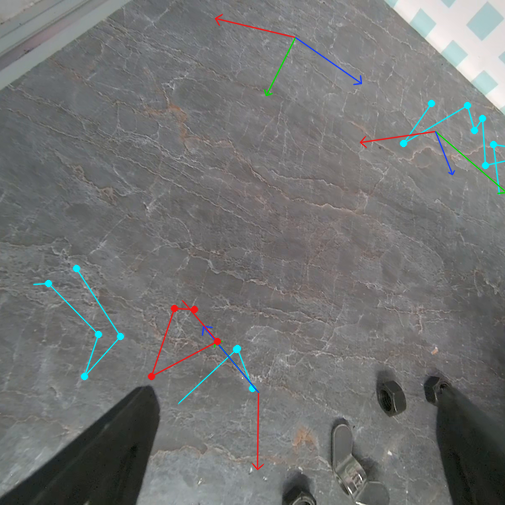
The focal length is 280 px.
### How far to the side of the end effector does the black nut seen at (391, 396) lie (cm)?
7.7 centimeters to the right.

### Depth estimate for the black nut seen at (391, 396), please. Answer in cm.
21.6 centimeters.

